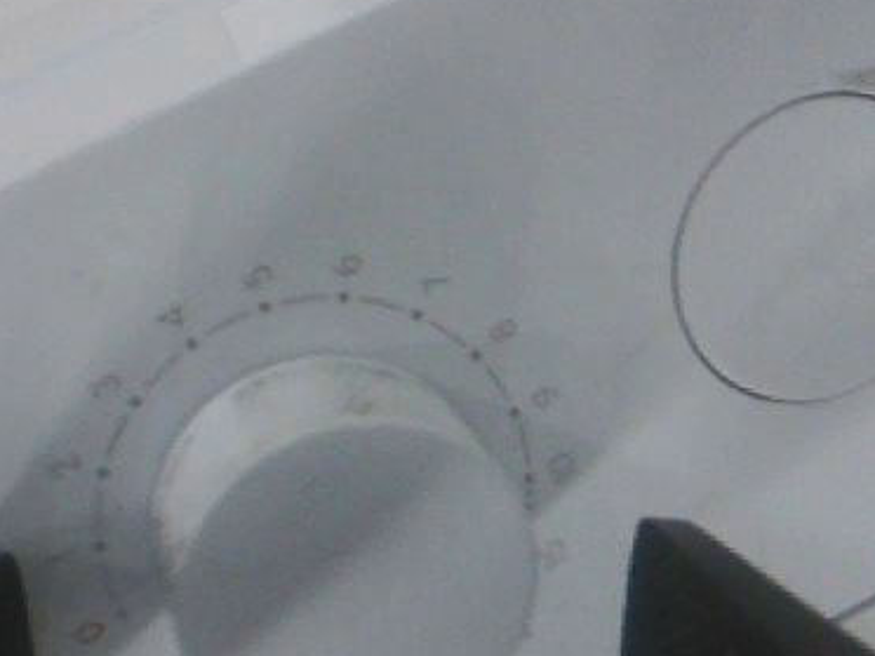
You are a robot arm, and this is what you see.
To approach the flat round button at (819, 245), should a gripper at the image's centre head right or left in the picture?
right

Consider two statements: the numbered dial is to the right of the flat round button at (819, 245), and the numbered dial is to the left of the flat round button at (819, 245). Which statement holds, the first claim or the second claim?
the second claim

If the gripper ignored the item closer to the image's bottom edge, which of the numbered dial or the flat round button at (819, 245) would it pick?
the flat round button

